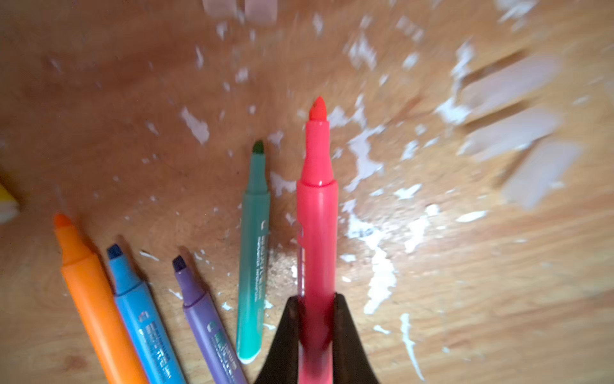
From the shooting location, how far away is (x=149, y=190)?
127mm

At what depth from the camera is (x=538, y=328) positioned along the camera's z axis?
140 mm

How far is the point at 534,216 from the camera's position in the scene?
12.8 centimetres

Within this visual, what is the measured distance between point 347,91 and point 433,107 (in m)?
0.048

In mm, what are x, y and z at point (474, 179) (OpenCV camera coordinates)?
(93, -3, 124)

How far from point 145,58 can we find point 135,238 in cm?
9.7

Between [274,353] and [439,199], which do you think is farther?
[439,199]

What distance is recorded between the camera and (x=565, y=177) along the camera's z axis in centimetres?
12.4

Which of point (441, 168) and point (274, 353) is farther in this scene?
point (441, 168)

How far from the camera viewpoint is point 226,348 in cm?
13.5

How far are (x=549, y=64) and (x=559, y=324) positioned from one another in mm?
150

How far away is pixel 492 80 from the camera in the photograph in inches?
4.54

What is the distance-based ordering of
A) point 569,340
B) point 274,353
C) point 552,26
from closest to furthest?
point 274,353
point 552,26
point 569,340

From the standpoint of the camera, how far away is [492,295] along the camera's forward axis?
0.447 feet

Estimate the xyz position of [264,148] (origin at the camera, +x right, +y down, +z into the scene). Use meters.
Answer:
(-0.027, -0.019, 0.122)

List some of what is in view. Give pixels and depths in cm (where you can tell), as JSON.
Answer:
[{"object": "red-pink pen", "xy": [317, 205]}, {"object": "green pen", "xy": [254, 252], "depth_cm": 11.9}]

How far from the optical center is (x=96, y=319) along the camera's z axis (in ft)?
0.416

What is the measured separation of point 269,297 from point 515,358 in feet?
0.553
